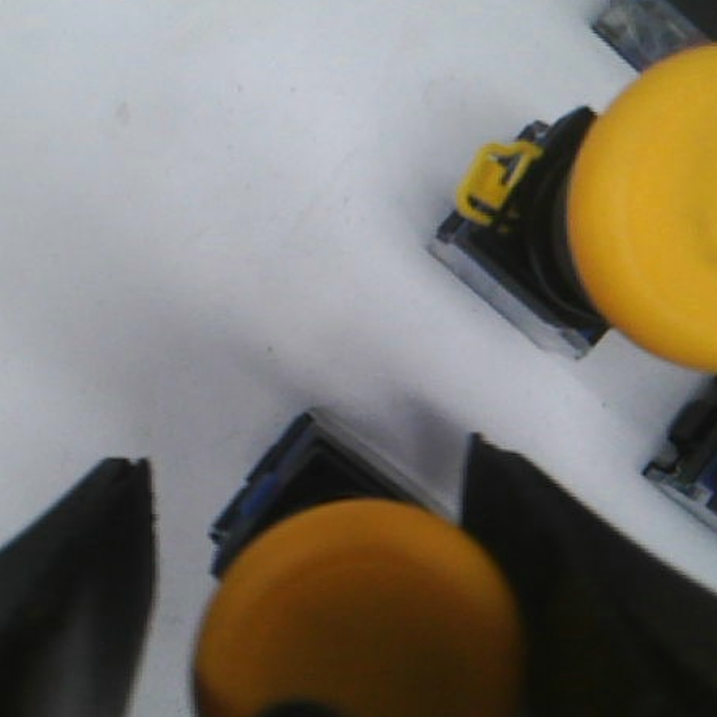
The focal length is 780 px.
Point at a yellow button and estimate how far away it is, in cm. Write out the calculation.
Location: (692, 221)
Opposite edges: (691, 51), (691, 366)
Apparent size = 366 - 51 = 315 px
Physical size: about 3.6 cm
Distance = focal length * physical size / apparent size = 780 * 3.6 / 315 = 8.9 cm
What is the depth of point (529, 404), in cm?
16.6
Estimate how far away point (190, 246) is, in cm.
16.2
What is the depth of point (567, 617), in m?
0.090
